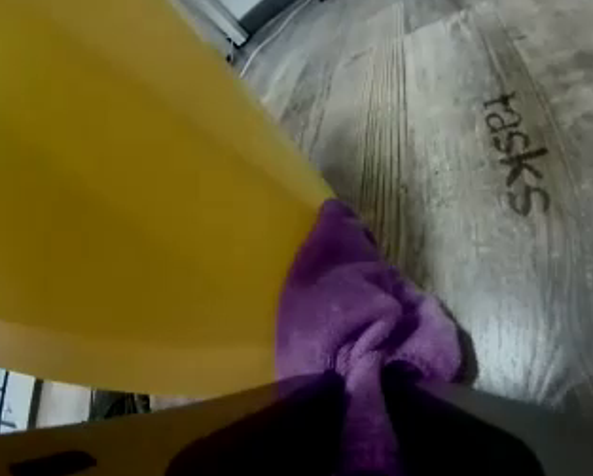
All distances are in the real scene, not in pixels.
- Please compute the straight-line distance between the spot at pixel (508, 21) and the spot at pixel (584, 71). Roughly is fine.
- Around 11cm
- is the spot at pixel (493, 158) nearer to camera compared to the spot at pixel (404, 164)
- Yes
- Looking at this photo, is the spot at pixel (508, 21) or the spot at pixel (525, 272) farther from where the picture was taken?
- The spot at pixel (508, 21)
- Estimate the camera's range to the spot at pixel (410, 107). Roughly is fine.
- Around 22cm
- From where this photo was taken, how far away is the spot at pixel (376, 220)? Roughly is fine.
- Around 19cm
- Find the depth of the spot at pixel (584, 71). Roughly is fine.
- Around 11cm
